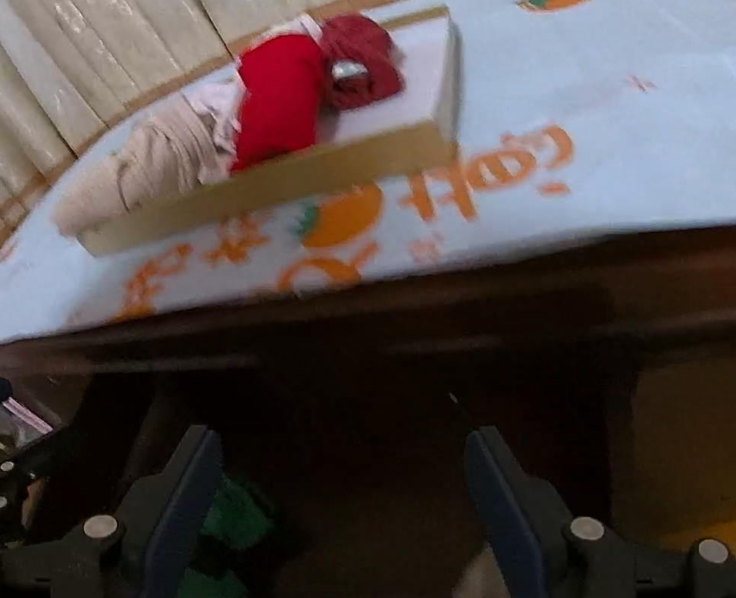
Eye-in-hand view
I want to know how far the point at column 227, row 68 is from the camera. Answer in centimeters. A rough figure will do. 68
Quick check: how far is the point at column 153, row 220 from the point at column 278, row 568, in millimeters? 255
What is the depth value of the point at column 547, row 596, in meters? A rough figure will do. 0.06
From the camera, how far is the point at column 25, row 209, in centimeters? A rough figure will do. 91
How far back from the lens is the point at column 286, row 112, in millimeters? 284
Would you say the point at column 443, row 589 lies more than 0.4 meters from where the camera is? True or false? False.
